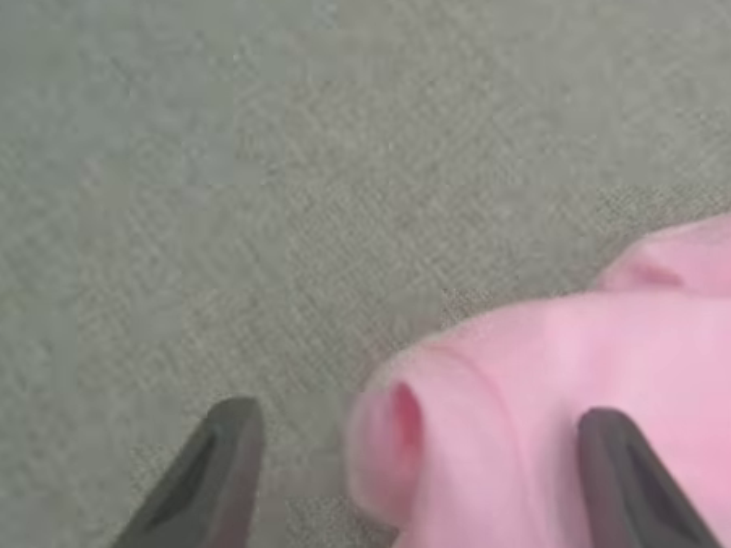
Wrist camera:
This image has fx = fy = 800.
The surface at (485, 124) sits 19.4 centimetres from the camera.
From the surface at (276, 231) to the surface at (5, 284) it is 5.6 centimetres.
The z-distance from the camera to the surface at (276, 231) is 17.5 centimetres.
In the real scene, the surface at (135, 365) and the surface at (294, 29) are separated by 9.3 centimetres, point to point.
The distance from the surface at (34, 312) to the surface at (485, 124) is 10.9 centimetres.
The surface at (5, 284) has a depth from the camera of 16.6 centimetres.
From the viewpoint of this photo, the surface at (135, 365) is 16.0 centimetres away.
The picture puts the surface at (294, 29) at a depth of 20.2 centimetres.
